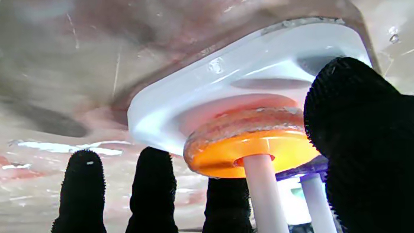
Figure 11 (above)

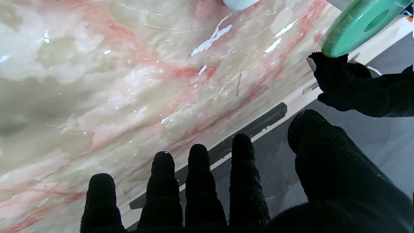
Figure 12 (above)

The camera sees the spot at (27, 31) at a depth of 10 centimetres.
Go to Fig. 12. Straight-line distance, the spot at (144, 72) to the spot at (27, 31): 9 centimetres.
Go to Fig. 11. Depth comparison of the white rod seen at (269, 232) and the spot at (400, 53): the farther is the spot at (400, 53).
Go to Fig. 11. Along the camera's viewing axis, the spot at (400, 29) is 11 centimetres out.
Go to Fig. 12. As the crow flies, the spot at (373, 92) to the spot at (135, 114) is 22 centimetres.
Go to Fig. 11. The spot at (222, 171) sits 13 centimetres from the camera.
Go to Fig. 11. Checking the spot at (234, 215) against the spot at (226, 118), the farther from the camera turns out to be the spot at (234, 215).
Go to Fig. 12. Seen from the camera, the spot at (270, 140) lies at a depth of 55 centimetres.
